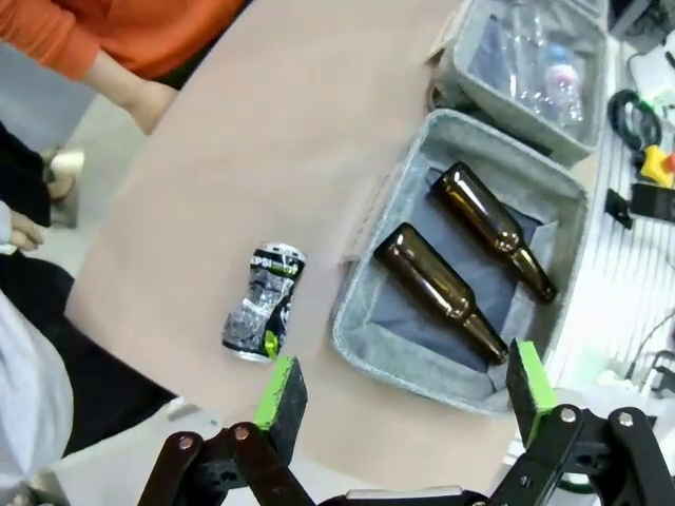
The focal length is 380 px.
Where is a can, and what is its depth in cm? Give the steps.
Pixel: (254, 331)
Endpoints: (246, 358), (284, 243)
Size in the image = sqrt((284 - 246)**2 + (358 - 243)**2) = 121 px
True size ~ 12.4 cm
Depth = focal length * true size / size in the image = 380 * 12.4 / 121 = 38.9 cm
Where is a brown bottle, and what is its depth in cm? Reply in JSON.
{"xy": [413, 260], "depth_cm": 39.0}
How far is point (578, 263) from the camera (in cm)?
36.5
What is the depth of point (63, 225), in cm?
140.1
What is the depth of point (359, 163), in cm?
46.5
